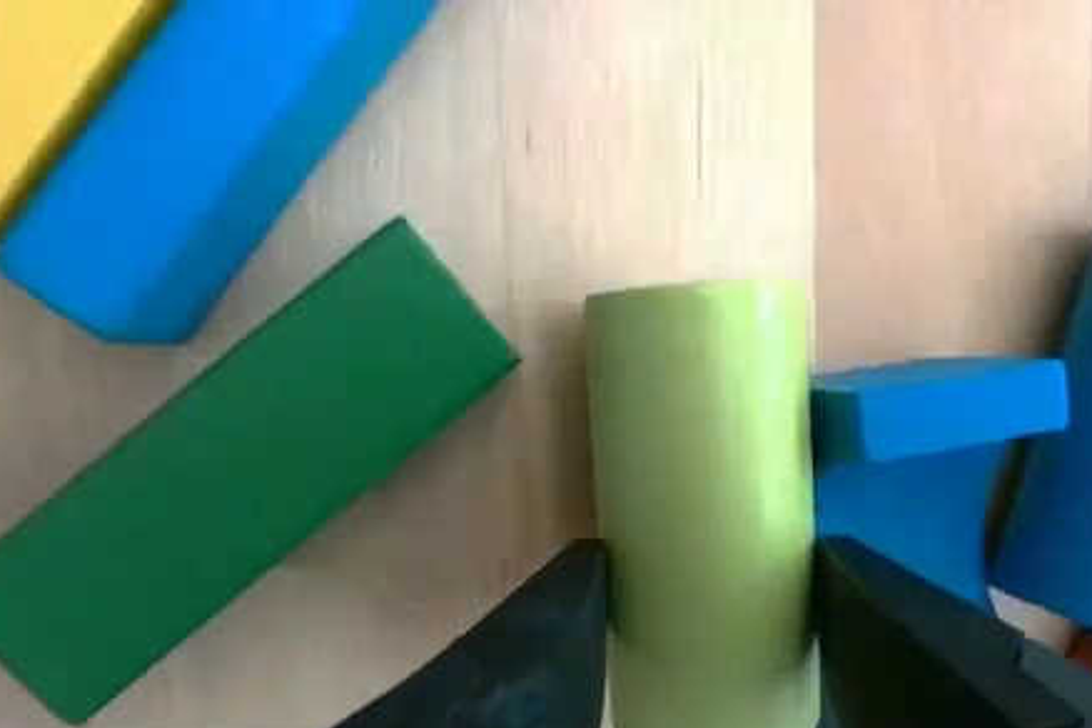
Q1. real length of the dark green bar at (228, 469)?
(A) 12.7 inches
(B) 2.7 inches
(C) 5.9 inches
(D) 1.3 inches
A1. B

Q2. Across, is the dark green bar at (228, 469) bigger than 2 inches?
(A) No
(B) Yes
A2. A

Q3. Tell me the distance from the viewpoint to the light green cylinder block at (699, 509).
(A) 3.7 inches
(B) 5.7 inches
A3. A

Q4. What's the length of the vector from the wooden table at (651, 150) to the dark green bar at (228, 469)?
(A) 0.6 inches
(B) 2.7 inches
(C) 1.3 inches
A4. B

